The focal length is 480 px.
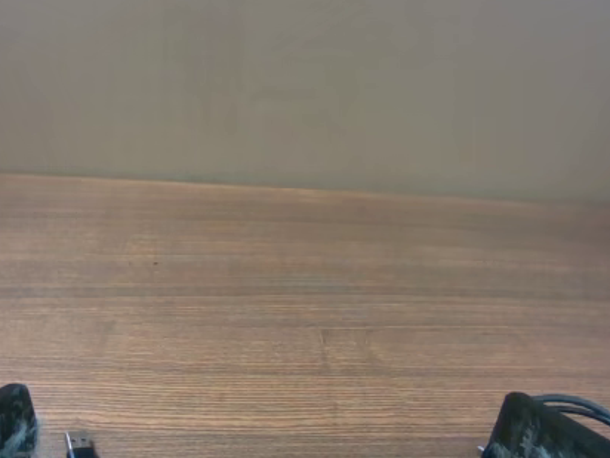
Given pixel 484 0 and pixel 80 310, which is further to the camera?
pixel 484 0

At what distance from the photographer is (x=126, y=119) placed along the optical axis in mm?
575

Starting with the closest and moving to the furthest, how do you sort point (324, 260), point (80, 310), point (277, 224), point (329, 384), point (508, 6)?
point (329, 384), point (80, 310), point (324, 260), point (277, 224), point (508, 6)

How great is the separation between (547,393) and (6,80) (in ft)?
2.040

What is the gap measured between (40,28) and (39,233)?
234 millimetres

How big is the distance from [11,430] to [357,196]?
56.9 centimetres

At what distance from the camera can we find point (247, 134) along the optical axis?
1.985 feet

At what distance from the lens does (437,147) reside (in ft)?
2.127

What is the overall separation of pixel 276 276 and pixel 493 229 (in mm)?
298

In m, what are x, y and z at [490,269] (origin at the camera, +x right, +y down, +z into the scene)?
(0.190, 0.042, 0.506)

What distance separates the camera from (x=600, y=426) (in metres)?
0.336

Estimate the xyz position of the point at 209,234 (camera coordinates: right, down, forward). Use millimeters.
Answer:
(-101, 6, 498)

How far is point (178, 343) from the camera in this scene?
0.351 m

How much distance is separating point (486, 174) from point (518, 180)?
0.164 feet

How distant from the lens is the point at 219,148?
0.609 meters

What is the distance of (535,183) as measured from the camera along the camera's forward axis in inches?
27.24

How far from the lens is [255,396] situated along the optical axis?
317 millimetres

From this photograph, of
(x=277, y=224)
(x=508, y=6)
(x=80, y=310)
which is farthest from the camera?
(x=508, y=6)

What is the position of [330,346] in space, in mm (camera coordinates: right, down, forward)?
(19, 91, 372)

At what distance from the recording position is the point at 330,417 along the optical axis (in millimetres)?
311

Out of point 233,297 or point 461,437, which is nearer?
point 461,437

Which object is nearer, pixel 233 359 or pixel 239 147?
pixel 233 359

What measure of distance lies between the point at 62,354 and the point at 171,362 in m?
0.076
